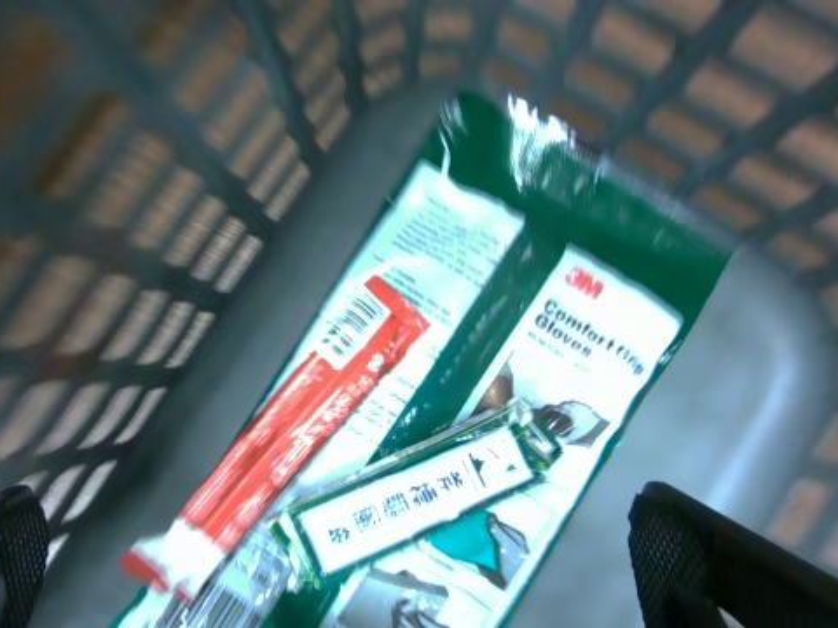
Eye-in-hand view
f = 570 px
1. Tell me the along-axis distance from the gripper's tips to the barcode near column 353, row 325. Measure in m.
~0.143 meters
2. Hey, is the hand aimed at the barcode near column 353, row 325 to within about 0.02 meters? (yes/no)
no
